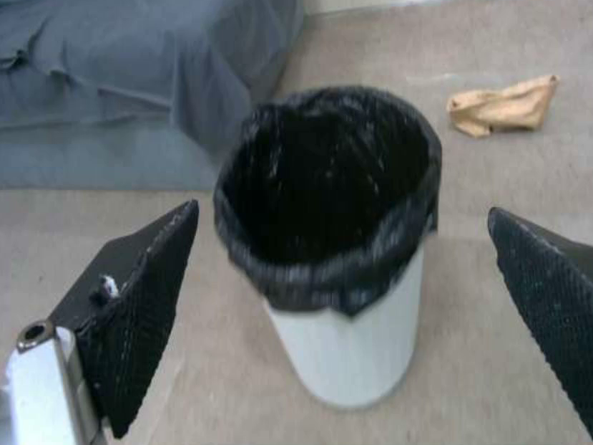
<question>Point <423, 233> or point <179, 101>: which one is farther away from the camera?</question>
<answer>Point <179, 101>.</answer>
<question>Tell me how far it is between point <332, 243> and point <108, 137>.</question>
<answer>Approximately 61.5 centimetres.</answer>
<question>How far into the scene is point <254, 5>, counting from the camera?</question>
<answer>Approximately 85.5 centimetres.</answer>
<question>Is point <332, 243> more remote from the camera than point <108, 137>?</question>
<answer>No.</answer>
